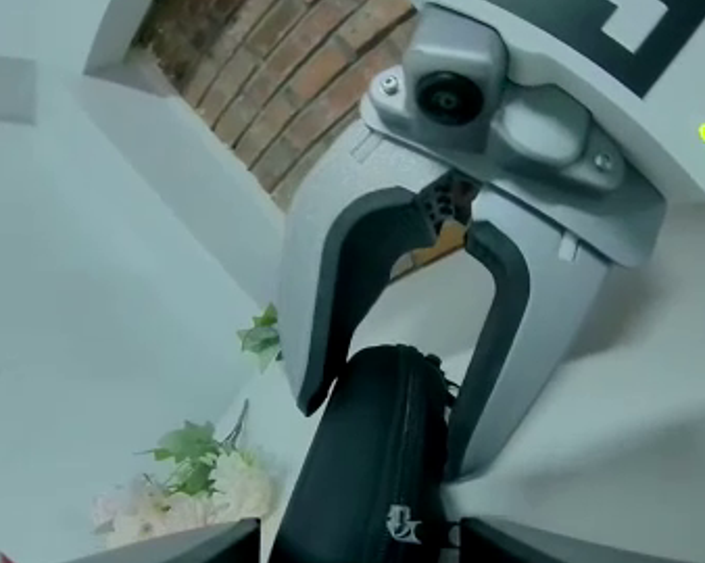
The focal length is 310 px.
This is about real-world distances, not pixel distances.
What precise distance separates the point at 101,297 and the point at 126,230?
0.135m

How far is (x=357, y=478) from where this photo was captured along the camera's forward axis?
87 millimetres

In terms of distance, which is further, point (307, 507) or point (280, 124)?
point (280, 124)

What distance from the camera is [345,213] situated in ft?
0.367

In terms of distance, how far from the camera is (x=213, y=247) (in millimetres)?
520

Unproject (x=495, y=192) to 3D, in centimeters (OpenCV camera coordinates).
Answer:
(4.4, -2.9, 9.6)

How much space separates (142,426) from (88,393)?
0.101 meters

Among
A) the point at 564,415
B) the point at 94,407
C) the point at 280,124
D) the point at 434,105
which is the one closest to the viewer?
the point at 434,105

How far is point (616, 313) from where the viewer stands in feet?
0.468

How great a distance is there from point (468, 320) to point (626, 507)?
0.172m

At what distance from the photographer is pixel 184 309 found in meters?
0.565

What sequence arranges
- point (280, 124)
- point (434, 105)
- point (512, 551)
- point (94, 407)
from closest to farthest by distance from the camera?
point (512, 551)
point (434, 105)
point (94, 407)
point (280, 124)

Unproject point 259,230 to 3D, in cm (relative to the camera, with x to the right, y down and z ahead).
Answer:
(-17.8, -10.3, 61.4)

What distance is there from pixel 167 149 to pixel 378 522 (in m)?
0.661

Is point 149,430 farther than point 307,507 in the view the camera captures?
Yes

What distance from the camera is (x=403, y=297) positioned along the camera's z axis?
0.360m

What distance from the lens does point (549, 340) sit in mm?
89

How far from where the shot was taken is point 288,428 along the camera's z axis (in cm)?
26.6

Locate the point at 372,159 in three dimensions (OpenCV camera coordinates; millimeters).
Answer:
(7, -42, 110)

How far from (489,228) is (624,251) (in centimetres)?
4.3

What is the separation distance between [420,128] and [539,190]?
1.58 inches

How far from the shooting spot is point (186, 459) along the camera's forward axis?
0.202 m

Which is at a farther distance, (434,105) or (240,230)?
(240,230)
